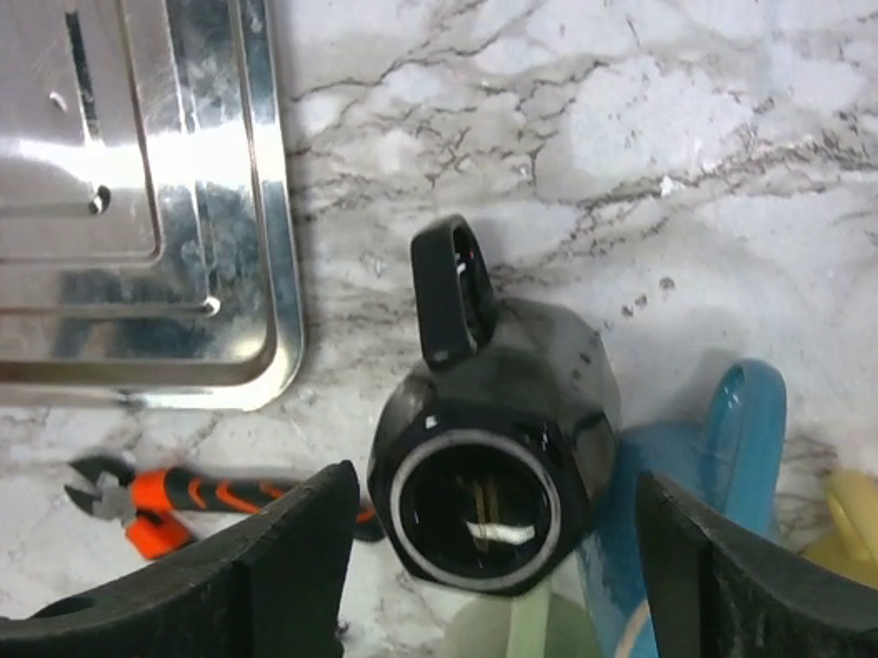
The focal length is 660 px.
0.2 m wide hole, the black mug pass or not
A: No B: Yes
B
I need to know which of the black mug and the shiny metal tray is farther from the camera.
A: the black mug B: the shiny metal tray
B
